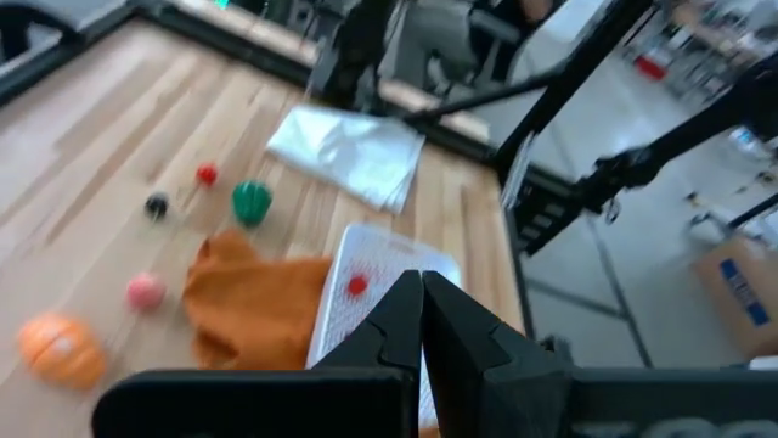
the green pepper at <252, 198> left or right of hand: left
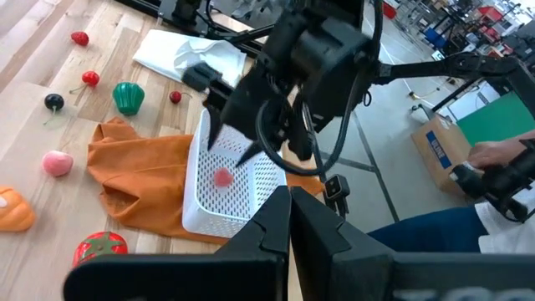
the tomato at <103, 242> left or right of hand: left
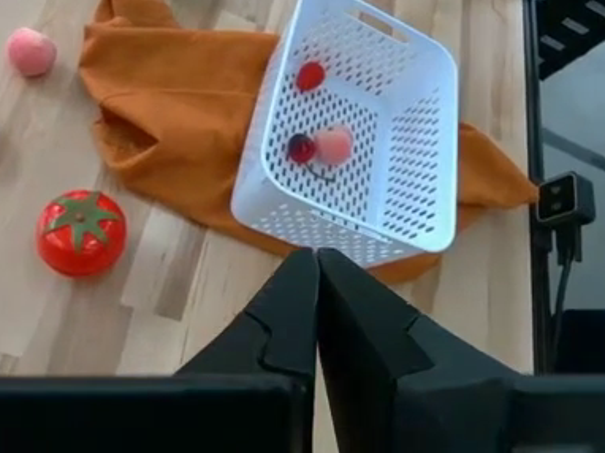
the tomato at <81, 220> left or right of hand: left
